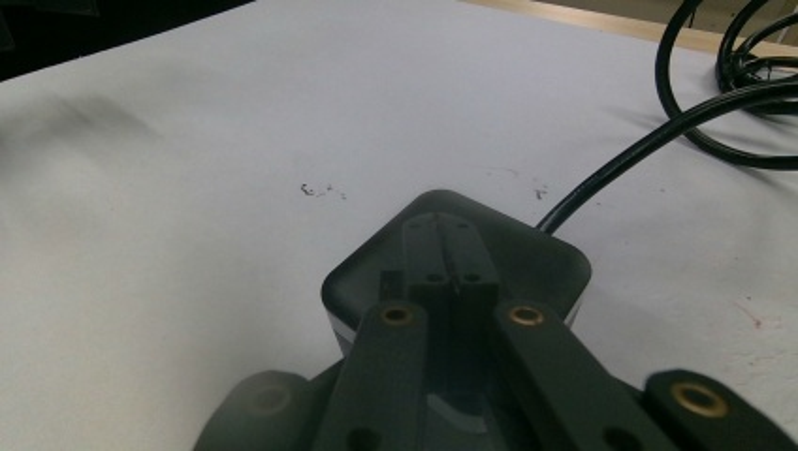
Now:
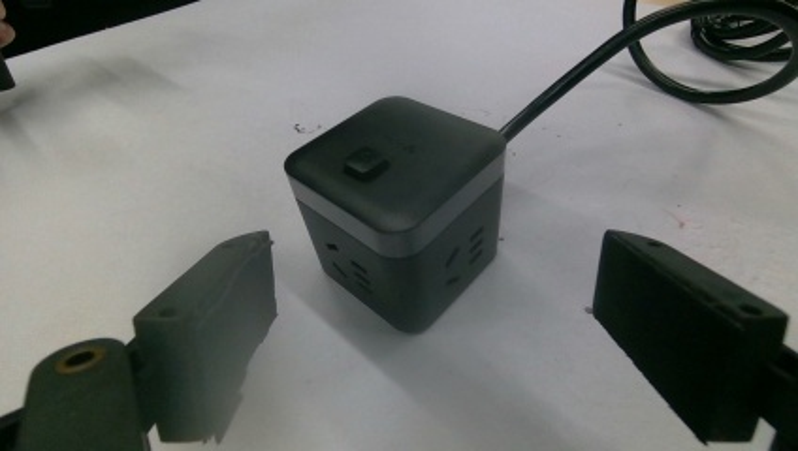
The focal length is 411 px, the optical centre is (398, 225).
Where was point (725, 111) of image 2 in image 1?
[773, 176]
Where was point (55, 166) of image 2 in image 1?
[20, 236]
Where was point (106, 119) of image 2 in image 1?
[80, 174]
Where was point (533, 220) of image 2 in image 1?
[590, 316]
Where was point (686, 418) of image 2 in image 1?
on the gripper
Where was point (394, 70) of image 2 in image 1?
[405, 118]
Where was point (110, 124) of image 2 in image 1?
[85, 181]
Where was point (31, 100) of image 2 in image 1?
out of view
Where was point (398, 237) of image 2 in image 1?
[489, 417]
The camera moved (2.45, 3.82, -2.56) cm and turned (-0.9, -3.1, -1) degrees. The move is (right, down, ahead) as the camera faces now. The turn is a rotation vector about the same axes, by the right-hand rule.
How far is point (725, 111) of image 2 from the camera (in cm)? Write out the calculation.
In image 1: (773, 176)
Lens distortion: small
Without the rotation = (773, 176) rotated by (0.9, 3.1, 1) degrees = (818, 174)
Parallax in x = 818 - 725 = 93 px
Pixels from centre = 818 - 398 = 420 px
Depth = (focal length * move right - pixels from centre * move ahead) / parallax = (411 * 2.45 - 420 * (-2.56)) / 93 = (1006.95 - (-1075.2)) / 93 = 2082.15 / 93 = 22.4 cm
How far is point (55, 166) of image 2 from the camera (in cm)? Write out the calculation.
In image 1: (20, 236)
Lens distortion: small
Without the rotation = (20, 236) rotated by (0.9, 3.1, 1) degrees = (59, 223)
Parallax in y = 223 - 166 = 57 px
Pixels from centre = 223 - 225 = -2 px
Depth = (focal length * move down - pixels from centre * move ahead) / parallax = (411 * 3.82 - (-2) * (-2.56)) / 57 = (1570.02 - 5.12) / 57 = 1564.9 / 57 = 27.5 cm
